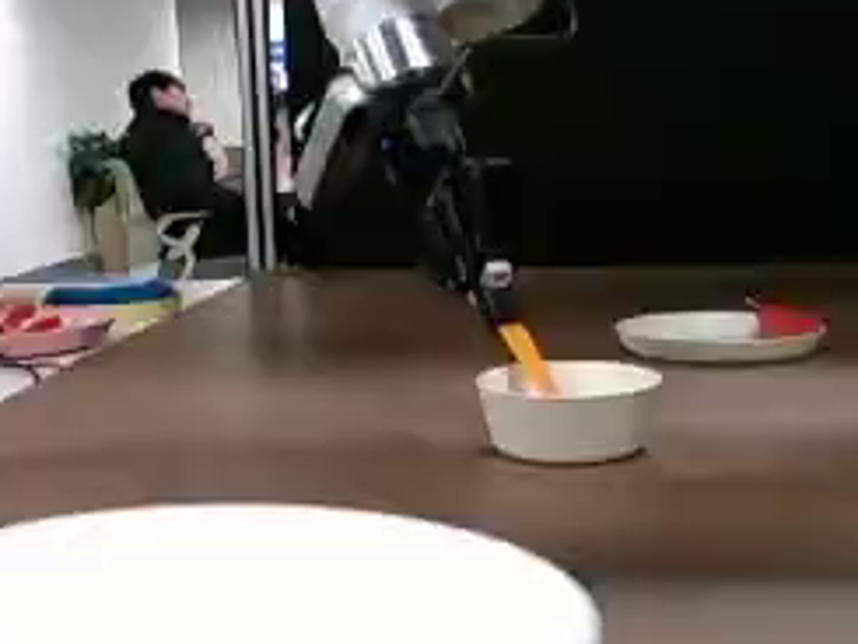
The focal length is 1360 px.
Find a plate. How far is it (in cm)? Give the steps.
Location: (758, 334)
Edge pixels: (618, 334), (824, 334)
Size in pixels = 824 - 618 = 206 px
Physical size ≈ 17.5 cm
Distance = focal length × physical size / size in pixels = 1360 × 17.5 / 206 = 115.5 cm
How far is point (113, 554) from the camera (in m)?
0.11
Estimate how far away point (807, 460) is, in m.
0.82
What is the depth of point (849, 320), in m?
1.34
